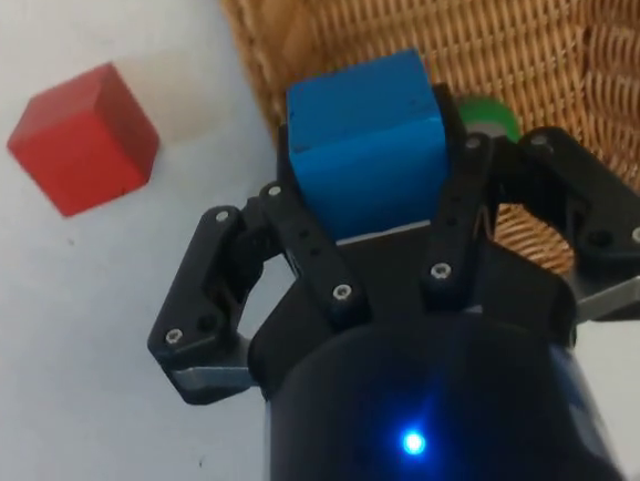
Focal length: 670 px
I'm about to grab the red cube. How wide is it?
6.6 cm

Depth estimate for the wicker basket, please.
33.3 cm

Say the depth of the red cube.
31.8 cm

